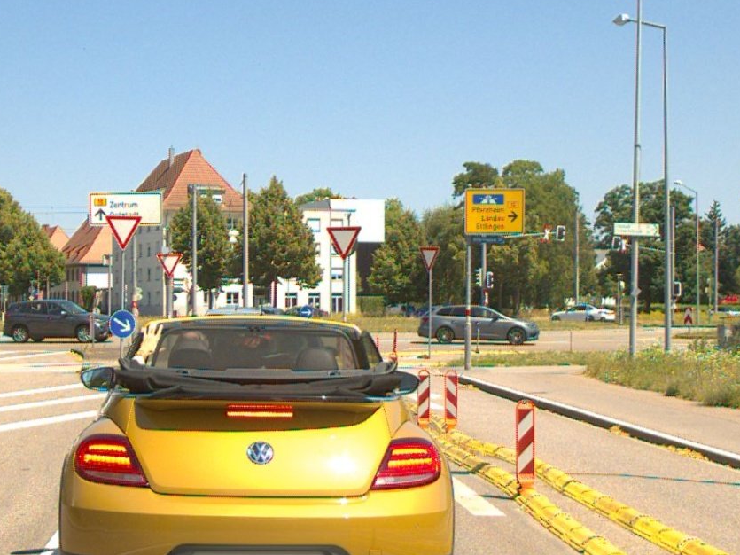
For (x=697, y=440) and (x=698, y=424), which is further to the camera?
(x=698, y=424)

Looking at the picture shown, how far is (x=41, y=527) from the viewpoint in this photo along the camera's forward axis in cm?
969

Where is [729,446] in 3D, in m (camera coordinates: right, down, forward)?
(3.86, 1.73, 15.68)

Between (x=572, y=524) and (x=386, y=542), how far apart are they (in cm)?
435

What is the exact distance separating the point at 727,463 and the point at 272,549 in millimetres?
9999

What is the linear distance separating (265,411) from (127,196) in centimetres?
3016

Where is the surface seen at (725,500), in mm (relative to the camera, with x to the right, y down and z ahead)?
(2879, 1729, 11846)

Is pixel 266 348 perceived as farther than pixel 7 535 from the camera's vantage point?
No

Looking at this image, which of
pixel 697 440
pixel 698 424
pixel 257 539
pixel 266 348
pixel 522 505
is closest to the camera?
pixel 257 539

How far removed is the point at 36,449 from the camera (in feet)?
49.7

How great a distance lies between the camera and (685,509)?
11.2 metres

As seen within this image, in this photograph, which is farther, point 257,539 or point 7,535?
point 7,535

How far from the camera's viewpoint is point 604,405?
2180cm

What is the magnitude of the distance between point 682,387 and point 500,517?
13488 mm

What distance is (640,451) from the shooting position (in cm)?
1601

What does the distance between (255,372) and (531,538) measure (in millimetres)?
3133

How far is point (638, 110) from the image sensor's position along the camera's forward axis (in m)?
32.0

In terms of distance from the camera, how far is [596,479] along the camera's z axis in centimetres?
1323

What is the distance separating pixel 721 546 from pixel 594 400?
1379cm

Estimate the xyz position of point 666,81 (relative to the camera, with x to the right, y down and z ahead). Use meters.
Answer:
(8.94, -5.68, 44.28)

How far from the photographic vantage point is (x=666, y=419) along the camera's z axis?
19139 mm

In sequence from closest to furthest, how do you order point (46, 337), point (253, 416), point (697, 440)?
point (253, 416)
point (697, 440)
point (46, 337)

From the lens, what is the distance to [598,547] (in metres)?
9.00
